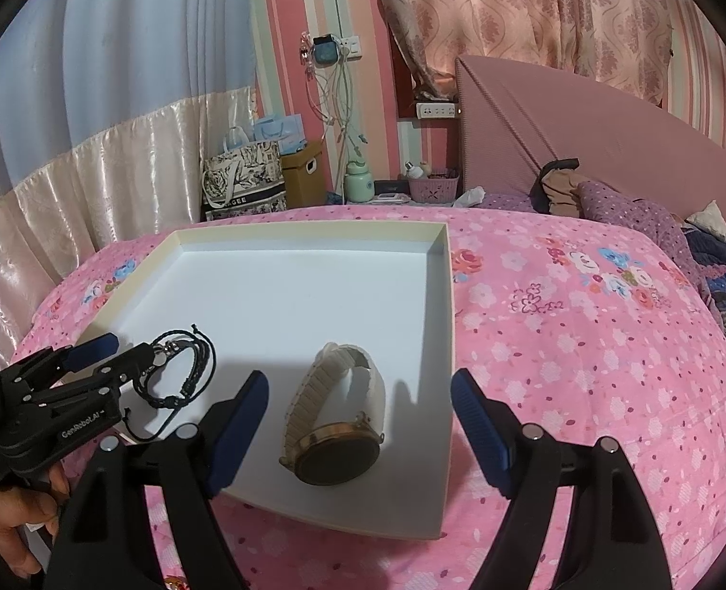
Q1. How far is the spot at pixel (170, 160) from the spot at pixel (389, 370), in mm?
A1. 718 millimetres

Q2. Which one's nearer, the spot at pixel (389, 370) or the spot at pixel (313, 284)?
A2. The spot at pixel (389, 370)

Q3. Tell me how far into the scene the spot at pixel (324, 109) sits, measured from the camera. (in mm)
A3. 971 millimetres

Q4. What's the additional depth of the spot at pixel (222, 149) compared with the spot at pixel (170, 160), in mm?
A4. 270 millimetres

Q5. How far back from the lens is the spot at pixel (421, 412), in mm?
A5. 161 millimetres

